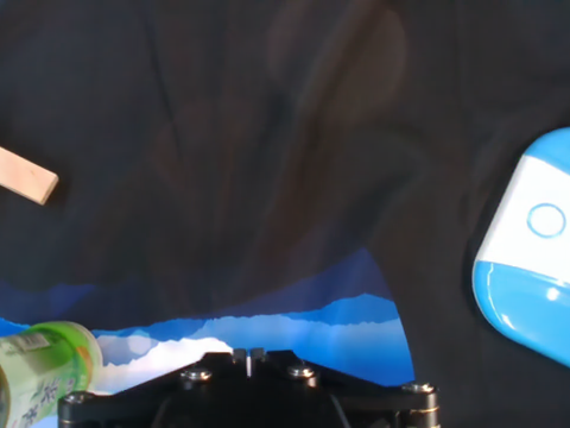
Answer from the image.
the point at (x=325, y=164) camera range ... 0.433 m
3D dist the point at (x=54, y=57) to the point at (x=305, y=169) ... 0.233 m
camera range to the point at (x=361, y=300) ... 0.420 m
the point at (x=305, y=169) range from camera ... 0.432 m
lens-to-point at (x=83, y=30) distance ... 0.448 m
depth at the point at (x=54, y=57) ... 0.446 m
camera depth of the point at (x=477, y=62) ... 0.443 m
